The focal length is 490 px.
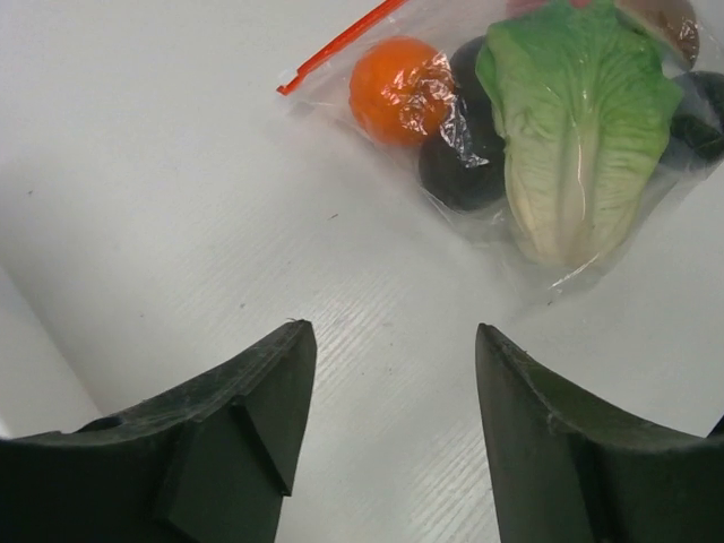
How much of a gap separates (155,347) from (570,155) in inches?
11.68

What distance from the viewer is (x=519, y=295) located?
1.136ft

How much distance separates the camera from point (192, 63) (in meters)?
0.39

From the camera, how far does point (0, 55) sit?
1.304 ft

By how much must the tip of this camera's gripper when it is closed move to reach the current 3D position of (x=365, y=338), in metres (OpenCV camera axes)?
(-0.006, 0.029, 0.195)

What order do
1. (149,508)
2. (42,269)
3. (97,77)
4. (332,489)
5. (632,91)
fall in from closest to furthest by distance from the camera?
(149,508) → (632,91) → (332,489) → (42,269) → (97,77)

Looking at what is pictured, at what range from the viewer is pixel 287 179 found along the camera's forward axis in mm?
370

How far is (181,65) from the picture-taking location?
39.2 centimetres

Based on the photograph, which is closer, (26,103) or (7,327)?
(7,327)

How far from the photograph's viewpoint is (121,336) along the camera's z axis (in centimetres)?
34.9

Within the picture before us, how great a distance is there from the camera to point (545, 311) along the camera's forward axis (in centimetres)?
34.3

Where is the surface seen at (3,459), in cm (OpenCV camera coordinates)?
(-3.0, 1.6, 4.4)

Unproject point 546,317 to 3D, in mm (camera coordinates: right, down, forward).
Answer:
(134, 33, 343)

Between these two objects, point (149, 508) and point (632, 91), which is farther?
point (632, 91)

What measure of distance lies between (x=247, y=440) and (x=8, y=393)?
0.19 metres

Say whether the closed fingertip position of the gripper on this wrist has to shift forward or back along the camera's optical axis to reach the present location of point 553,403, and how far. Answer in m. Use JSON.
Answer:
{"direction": "back", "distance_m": 0.069}

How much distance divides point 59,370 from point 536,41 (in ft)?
1.15

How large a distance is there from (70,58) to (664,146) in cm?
42.7

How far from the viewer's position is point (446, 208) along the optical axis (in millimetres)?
361

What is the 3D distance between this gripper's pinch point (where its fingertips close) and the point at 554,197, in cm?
18.3

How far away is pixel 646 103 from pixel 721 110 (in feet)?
0.22

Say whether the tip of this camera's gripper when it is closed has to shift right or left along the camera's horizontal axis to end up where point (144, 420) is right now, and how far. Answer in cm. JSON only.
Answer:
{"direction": "left", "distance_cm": 4.3}

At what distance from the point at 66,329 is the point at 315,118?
0.23 meters

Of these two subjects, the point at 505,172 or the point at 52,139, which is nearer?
the point at 505,172

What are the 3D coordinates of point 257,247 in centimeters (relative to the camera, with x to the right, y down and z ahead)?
(-7.4, -1.7, 36.0)

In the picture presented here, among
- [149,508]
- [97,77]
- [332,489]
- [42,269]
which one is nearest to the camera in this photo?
[149,508]

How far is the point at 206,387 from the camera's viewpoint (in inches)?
3.70
